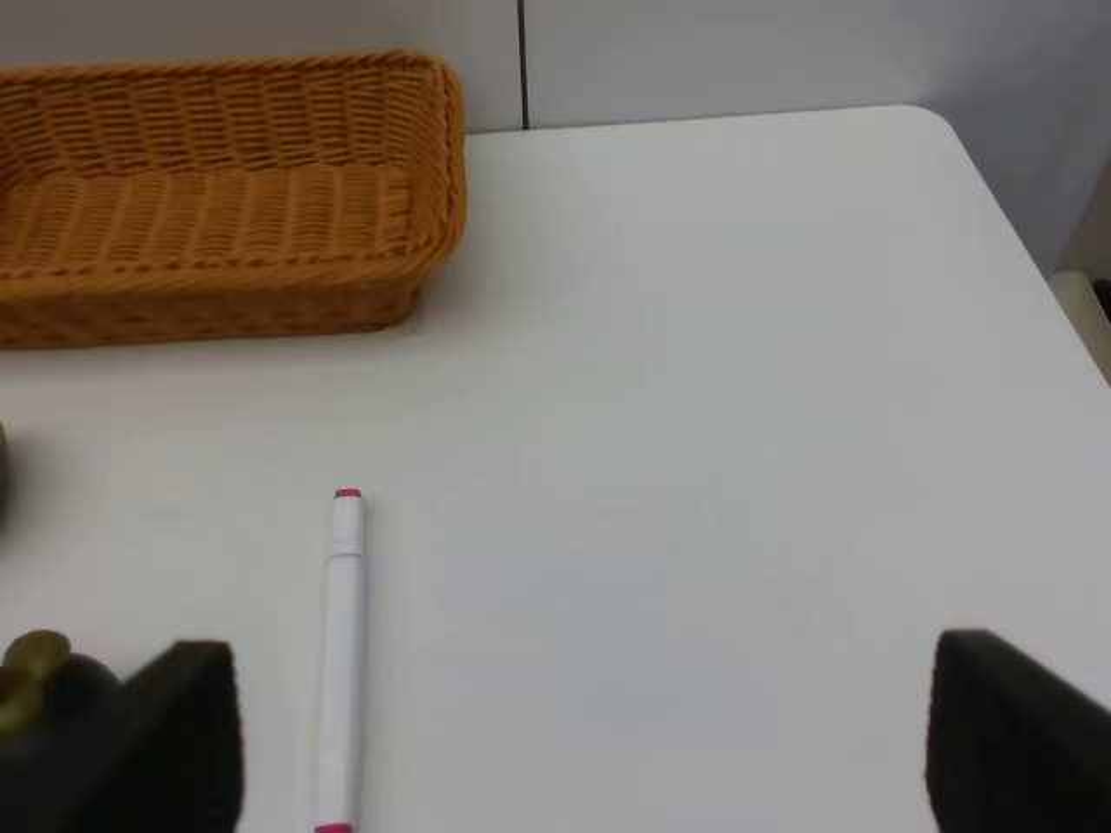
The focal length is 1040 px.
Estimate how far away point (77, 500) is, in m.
0.480
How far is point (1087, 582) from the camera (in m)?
0.432
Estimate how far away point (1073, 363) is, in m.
0.519
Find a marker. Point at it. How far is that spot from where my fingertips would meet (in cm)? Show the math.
Where the fingertips would meet: pixel (592, 689), depth ~ 12.0 cm
Marker: pixel (342, 660), depth ~ 40.7 cm
Forward = object depth - fingertip depth = 40.7 - 12.0 = 28.7 cm
Right of the fingertips ~ -8.6 cm
Down from the fingertips ~ 6.2 cm
Straight-line distance = sqrt(forward**2 + right**2 + down**2) = sqrt(28.7**2 + (-8.6)**2 + 6.2**2) = 30.6 cm
